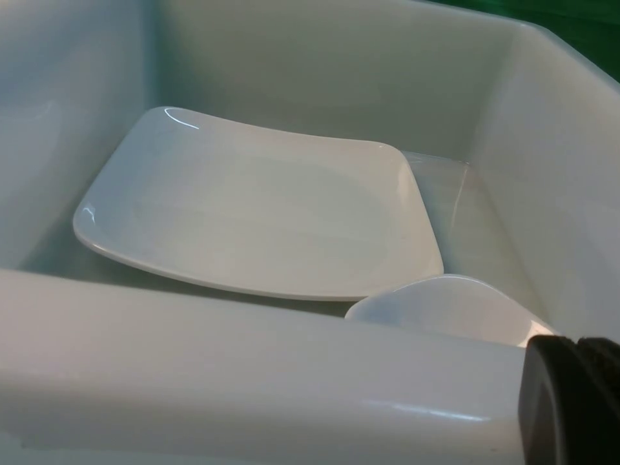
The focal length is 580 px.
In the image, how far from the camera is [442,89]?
584 millimetres

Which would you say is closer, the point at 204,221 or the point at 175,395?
the point at 175,395

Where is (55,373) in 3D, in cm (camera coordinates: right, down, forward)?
(-5.3, 3.0, 12.5)

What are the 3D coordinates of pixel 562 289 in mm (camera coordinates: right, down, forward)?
(167, 37, 378)

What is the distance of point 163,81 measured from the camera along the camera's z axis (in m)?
0.57

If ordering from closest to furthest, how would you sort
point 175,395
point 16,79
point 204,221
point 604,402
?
point 604,402, point 175,395, point 16,79, point 204,221

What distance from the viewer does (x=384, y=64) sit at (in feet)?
1.87

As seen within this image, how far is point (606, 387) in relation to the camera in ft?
0.31

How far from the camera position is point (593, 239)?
35.6 centimetres

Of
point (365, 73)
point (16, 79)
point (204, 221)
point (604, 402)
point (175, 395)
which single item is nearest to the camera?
point (604, 402)

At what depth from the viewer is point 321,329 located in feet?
0.46

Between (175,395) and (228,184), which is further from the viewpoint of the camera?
(228,184)

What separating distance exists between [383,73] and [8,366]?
504mm

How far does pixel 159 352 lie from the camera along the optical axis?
13.2 centimetres

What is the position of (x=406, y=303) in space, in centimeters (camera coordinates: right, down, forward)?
(5.8, 4.3, 34.7)

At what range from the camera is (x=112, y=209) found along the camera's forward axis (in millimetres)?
404

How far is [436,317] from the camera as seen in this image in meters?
0.35

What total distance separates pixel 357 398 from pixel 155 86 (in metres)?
0.50

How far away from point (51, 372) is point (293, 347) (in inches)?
2.01

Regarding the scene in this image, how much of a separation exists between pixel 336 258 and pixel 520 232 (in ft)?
0.53

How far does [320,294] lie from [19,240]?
0.582 ft

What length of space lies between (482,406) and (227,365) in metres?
0.06
